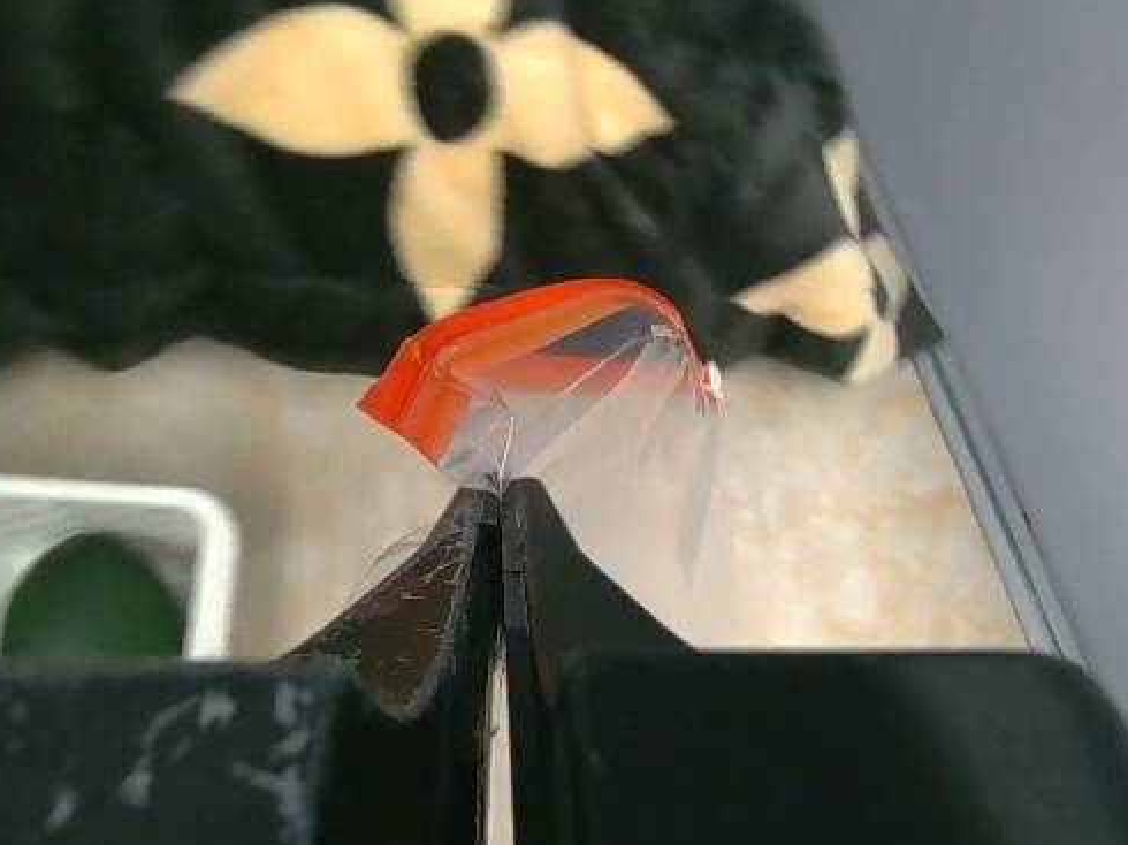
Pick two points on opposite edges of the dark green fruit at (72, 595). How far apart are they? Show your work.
True size ≈ 5.1 cm
Edge pixels: (12, 595), (171, 595)
Size in pixels = 171 − 12 = 159 px
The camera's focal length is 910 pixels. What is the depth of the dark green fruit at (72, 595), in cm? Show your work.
Depth = focal length × true size ÷ size in pixels = 910 × 5.1 ÷ 159 = 29.2 cm
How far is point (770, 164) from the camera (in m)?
0.331
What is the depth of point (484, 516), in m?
0.121
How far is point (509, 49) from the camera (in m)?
0.282
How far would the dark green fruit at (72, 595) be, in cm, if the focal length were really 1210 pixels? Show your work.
Depth = focal length × true size ÷ size in pixels = 1210 × 5.1 ÷ 159 = 38.8 cm
